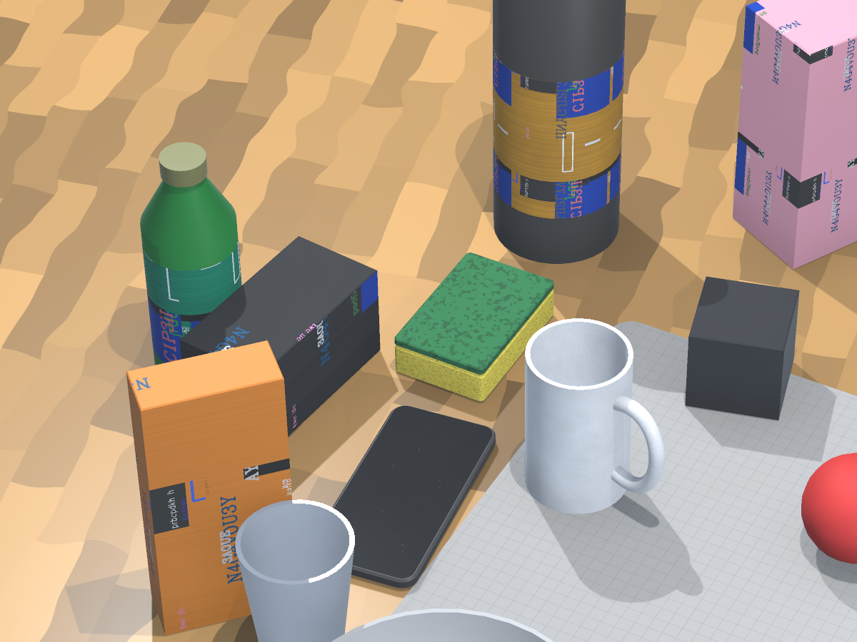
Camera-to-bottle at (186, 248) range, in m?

1.88m

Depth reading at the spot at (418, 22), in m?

2.27m

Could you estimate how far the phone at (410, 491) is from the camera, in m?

1.86m

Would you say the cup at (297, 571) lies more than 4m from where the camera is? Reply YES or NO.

NO

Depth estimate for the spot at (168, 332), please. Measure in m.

1.93m

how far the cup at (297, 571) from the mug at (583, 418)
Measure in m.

0.20m

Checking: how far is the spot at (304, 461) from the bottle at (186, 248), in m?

0.16m

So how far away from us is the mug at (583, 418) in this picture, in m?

1.80m

